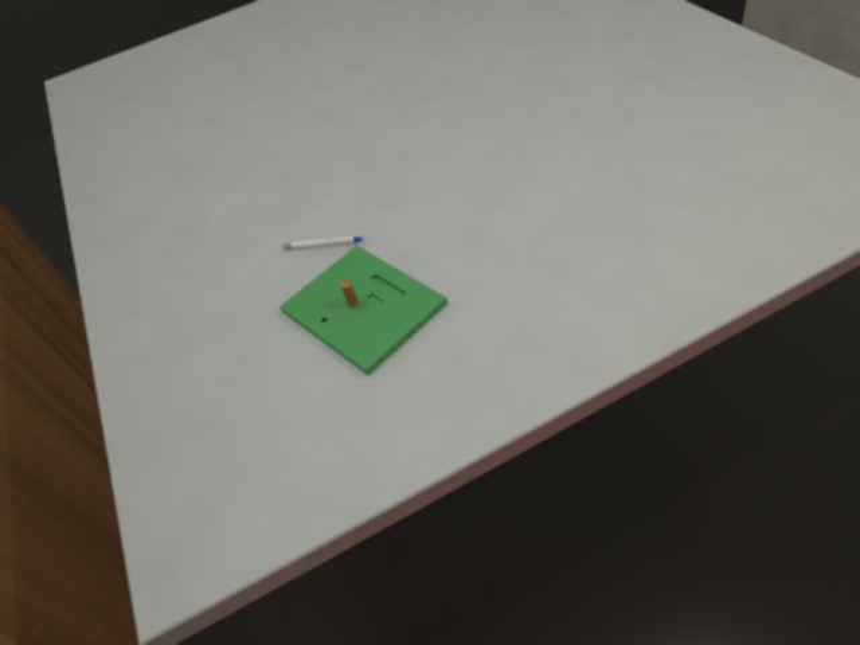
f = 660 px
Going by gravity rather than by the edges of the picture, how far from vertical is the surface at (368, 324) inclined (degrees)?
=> 90°
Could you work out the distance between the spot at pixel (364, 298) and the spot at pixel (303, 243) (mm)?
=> 138 mm
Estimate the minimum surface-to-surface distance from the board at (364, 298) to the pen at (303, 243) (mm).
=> 14 mm
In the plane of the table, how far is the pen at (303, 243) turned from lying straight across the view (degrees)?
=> 3°
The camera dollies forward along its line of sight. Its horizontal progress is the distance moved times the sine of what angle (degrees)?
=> 42°
